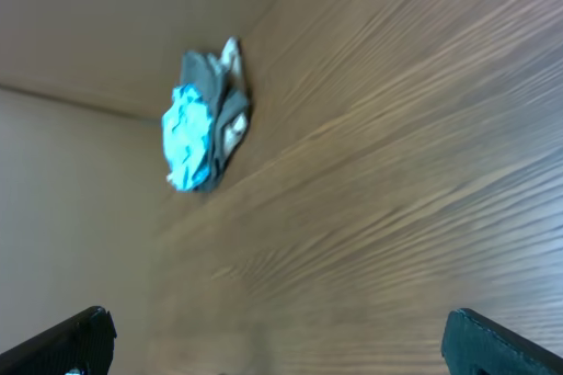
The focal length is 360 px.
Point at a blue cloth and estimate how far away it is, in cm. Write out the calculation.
Position in the image: (187, 120)
Edge pixels: (187, 84), (187, 190)
Size in the image = 190 - 84 = 106 px
Physical size ≈ 25.1 cm
Depth = focal length * physical size / size in the image = 360 * 25.1 / 106 = 85.2 cm
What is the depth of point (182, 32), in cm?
81.1
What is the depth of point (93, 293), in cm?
90.6
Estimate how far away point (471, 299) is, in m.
0.32
